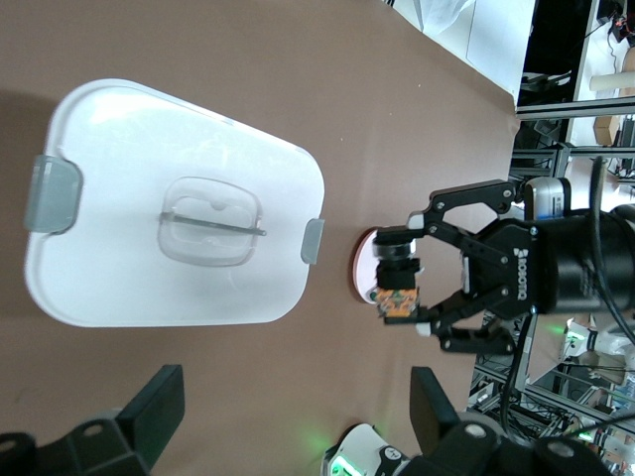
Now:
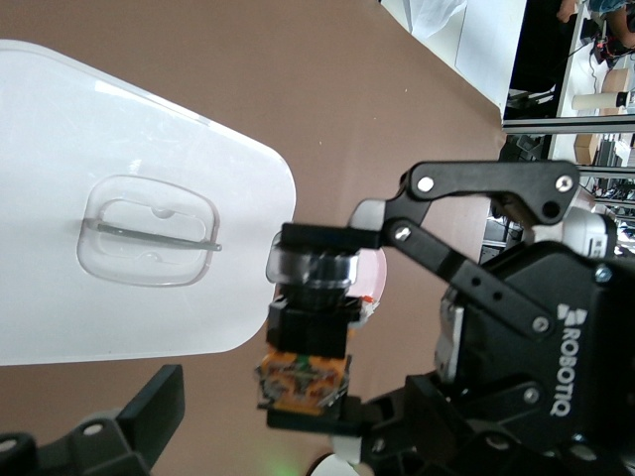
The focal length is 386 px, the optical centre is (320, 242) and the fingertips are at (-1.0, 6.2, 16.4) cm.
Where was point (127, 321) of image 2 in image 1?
[195, 294]
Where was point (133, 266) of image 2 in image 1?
[198, 250]
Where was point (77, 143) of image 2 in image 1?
[156, 153]
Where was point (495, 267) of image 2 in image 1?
[481, 235]
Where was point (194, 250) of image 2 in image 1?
[244, 235]
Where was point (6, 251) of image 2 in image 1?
[110, 239]
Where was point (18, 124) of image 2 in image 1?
[117, 142]
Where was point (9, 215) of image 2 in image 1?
[112, 212]
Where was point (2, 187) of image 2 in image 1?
[107, 191]
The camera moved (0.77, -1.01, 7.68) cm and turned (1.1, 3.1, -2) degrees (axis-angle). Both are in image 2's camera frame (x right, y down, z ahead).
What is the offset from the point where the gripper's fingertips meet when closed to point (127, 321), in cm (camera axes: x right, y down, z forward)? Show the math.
Match in image 1: (195, 294)
Lens distortion: small
With the camera's turn undone = (195, 294) rotated by (-1.1, -3.1, 2) degrees = (169, 298)
Disparity in x = 169 - 127 = 42 px
Pixels from centre = 169 - 320 = -151 px
Depth = (focal length · move right - pixels from centre · move ahead) / disparity = (386 · 0.77 - (-151) · 7.68) / 42 = (297.22 - (-1159.68)) / 42 = 1456.9 / 42 = 34.7 cm
Right of the camera ≈ -17.5 cm
Down from the camera ≈ 7.2 cm
Offset = (right, down, depth) - fingertips = (-17.5, 7.2, 34.7) - (-1.0, 6.2, 16.4) = (-16.5, 1.0, 18.3) cm
Between the fingers? no
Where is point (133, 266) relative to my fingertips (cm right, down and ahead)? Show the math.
Match in image 1: (198, 250)
Lens distortion: small
With the camera's turn undone = (198, 250) rotated by (-1.1, -3.1, 2) degrees = (174, 253)
Disparity in x = 174 - 133 = 41 px
Pixels from centre = 174 - 320 = -146 px
Depth = (focal length · move right - pixels from centre · move ahead) / disparity = (386 · 0.77 - (-146) · 7.68) / 41 = (297.22 - (-1121.28)) / 41 = 1418.5 / 41 = 34.6 cm
Right of the camera = (x - centre x) · depth / focal length = (133 - 320) · 34.6 / 386 = -16.8 cm
Down from the camera = (y - centre y) · depth / focal length = (266 - 242) · 34.6 / 386 = 2.2 cm
Offset = (right, down, depth) - fingertips = (-16.8, 2.2, 34.6) - (-1.0, 6.2, 16.4) = (-15.8, -4.0, 18.2) cm
Between the fingers? no
